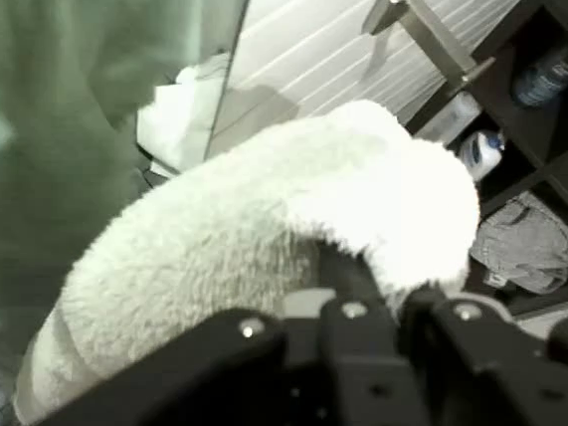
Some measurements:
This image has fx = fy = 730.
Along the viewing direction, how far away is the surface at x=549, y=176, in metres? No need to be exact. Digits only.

1.23

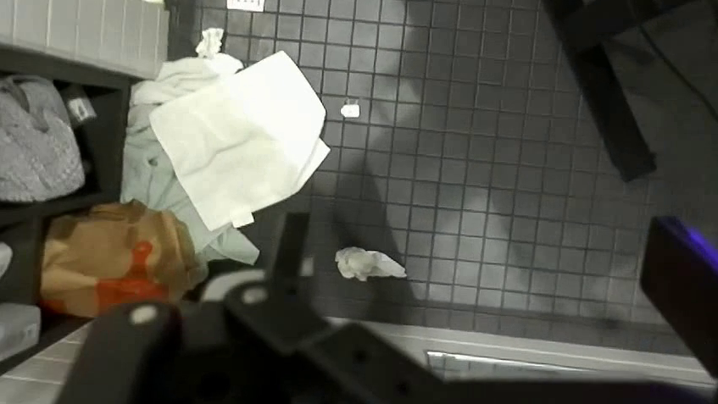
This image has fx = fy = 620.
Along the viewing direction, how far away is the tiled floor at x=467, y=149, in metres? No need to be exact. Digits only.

1.32

